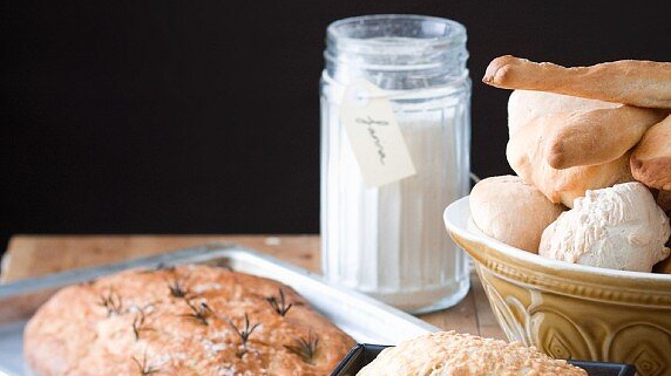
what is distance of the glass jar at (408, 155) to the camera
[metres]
1.66 meters
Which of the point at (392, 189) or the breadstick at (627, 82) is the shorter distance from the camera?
the breadstick at (627, 82)
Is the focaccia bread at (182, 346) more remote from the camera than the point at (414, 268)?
no
